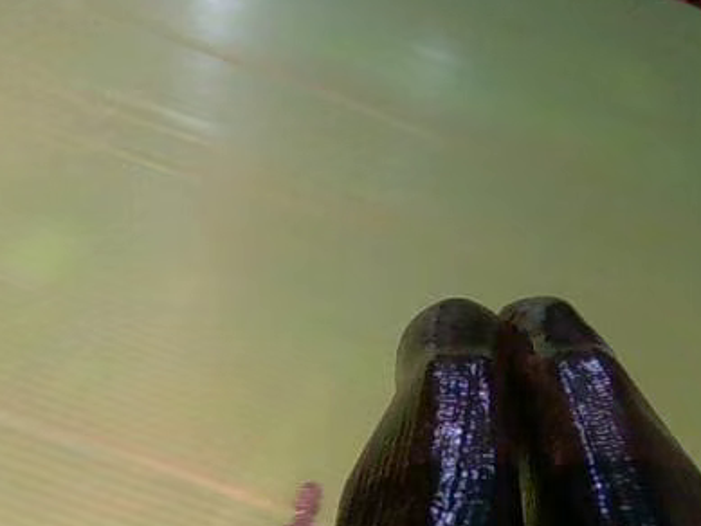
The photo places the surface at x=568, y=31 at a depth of 14.2 in.
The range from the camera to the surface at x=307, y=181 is 9.8 in.
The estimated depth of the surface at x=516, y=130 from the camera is 11.5 in.
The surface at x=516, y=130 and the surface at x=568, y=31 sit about 4.1 in from each other.
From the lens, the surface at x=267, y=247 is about 8.9 in away.
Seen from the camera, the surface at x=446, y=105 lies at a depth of 11.7 in.
